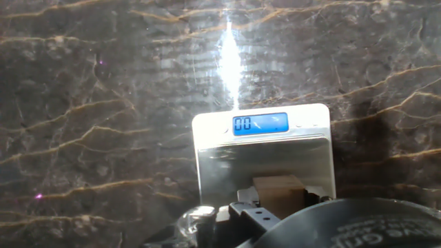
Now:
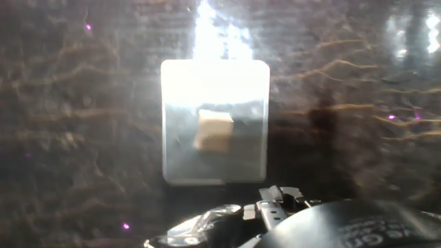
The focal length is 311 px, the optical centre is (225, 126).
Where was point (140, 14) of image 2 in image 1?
[160, 58]
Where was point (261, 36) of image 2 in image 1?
[314, 72]
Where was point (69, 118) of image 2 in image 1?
[83, 192]
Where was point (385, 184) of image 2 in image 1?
out of view
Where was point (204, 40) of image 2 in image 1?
[242, 82]
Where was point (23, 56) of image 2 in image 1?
[23, 120]
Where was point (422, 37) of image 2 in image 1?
out of view
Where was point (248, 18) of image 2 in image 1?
[296, 50]
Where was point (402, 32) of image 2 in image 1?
out of view
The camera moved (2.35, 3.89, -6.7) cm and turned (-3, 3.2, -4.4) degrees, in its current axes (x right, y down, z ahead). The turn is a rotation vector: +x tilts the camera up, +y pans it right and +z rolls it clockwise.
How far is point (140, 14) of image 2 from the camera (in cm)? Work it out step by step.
In image 1: (160, 58)
Lens distortion: small
Corrected for the turn = (160, 58) rotated by (3, -3.2, 4.4) degrees = (147, 34)
Shift in y = 34 - 14 = 20 px
Pixels from centre = 34 - 126 = -92 px
Depth = (focal length * move down - pixels from centre * move ahead) / shift = (311 * 3.89 - (-92) * (-6.7)) / 20 = (1209.79 - 616.4) / 20 = 593.39 / 20 = 29.7 cm
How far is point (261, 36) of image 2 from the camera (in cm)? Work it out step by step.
In image 1: (314, 72)
Lens distortion: small
Corrected for the turn = (314, 72) rotated by (3, -3.2, 4.4) degrees = (301, 62)
Shift in x = 301 - 261 = 40 px
Pixels from centre = 301 - 225 = 76 px
Depth = (focal length * move right - pixels from centre * move ahead) / shift = (311 * 2.35 - 76 * (-6.7)) / 40 = (730.85 - (-509.2)) / 40 = 1240.05 / 40 = 31.0 cm
